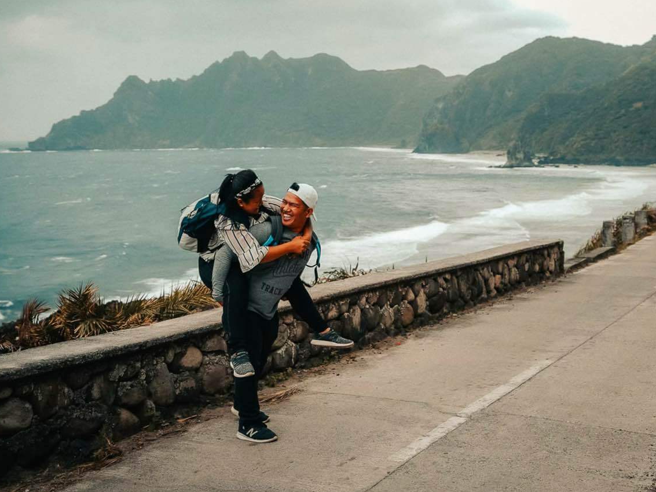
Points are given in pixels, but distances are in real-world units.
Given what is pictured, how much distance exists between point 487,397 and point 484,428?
0.73m

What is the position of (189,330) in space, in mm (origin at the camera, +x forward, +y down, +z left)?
(5466, 618, 1011)

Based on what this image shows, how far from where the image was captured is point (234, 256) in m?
4.58

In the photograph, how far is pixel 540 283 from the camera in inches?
488

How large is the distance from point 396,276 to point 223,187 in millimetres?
3969

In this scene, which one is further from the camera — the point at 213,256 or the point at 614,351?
the point at 614,351

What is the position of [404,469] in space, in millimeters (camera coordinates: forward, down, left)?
(4309, 1297, -443)

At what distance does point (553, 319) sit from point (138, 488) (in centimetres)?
633

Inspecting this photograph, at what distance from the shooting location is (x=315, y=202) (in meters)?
4.83

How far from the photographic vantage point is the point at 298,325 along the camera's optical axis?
21.8 ft

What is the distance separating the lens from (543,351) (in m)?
7.39

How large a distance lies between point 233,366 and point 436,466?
4.50ft

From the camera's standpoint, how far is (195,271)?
4250cm

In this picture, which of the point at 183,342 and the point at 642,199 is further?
the point at 642,199

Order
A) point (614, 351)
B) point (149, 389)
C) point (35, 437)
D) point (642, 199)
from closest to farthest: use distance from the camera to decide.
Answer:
1. point (35, 437)
2. point (149, 389)
3. point (614, 351)
4. point (642, 199)

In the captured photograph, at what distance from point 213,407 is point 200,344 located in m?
0.48

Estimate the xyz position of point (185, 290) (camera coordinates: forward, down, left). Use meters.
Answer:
(7.99, 0.47, 1.52)

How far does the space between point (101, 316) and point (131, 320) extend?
0.82 ft

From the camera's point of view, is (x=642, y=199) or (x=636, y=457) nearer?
(x=636, y=457)

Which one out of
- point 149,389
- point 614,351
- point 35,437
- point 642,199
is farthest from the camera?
point 642,199

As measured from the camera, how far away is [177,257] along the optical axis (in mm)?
49336

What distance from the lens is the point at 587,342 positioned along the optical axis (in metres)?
7.79

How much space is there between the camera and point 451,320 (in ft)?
29.5
